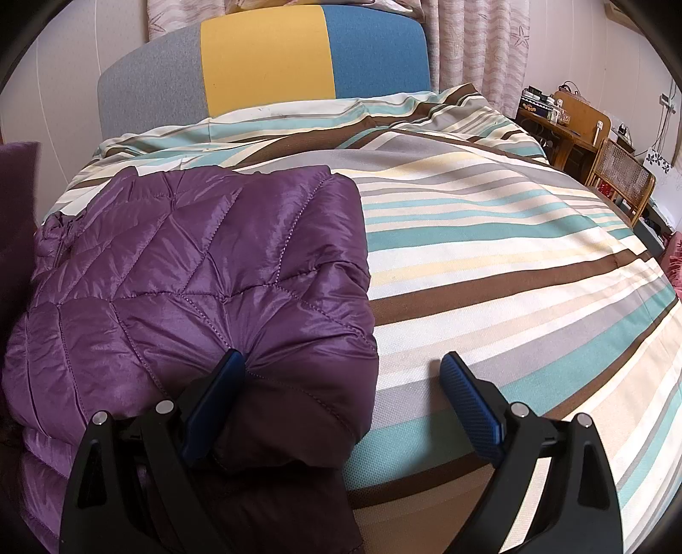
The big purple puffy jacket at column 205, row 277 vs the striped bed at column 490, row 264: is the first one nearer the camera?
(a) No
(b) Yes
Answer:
b
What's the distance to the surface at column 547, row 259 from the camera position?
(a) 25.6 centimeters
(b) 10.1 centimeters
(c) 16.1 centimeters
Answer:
c
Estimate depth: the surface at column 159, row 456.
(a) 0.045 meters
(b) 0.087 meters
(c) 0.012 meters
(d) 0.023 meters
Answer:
a
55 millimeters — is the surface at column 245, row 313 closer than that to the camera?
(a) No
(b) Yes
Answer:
a
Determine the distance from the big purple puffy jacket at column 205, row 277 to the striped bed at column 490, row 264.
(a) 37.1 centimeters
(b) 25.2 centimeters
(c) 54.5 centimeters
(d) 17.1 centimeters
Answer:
d
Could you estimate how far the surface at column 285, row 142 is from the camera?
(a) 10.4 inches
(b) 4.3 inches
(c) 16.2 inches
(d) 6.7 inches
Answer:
a
